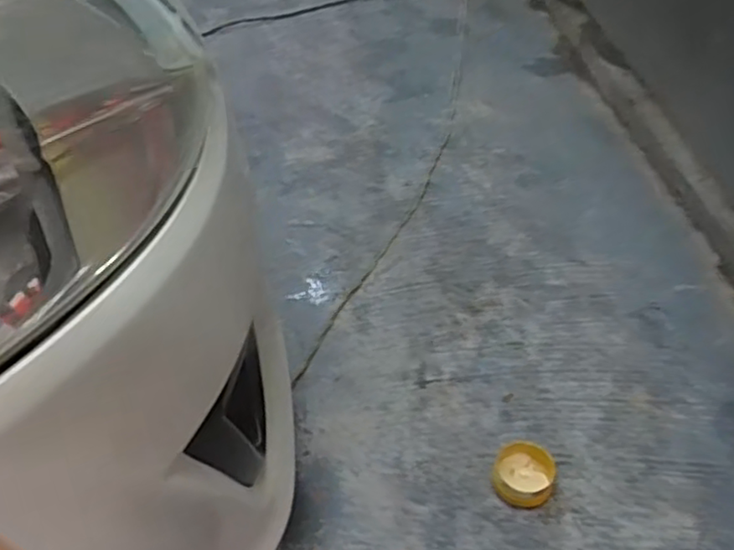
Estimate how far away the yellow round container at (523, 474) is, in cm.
97.7
